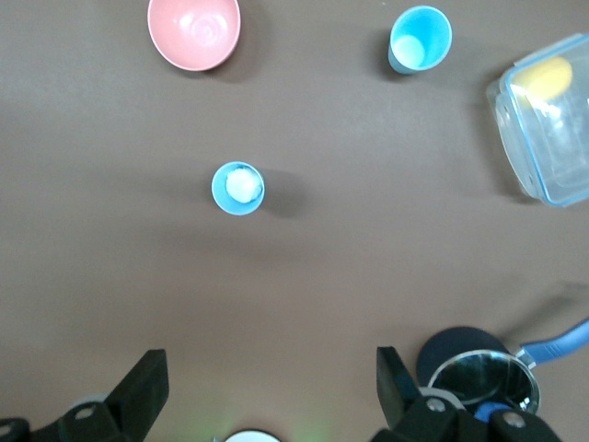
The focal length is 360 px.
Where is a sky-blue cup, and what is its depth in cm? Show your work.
Position in the image: (420, 38)
Edges: (389, 40), (452, 40)
Size in pixels = 452 - 389 = 63 px
Actual size ≈ 8.6 cm
Depth = focal length × actual size / size in pixels = 360 × 8.6 / 63 = 49.1 cm
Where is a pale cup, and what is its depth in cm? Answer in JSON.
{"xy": [237, 188], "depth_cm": 57.3}
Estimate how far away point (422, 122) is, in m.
0.546
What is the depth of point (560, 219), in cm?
55.9
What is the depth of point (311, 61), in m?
0.541
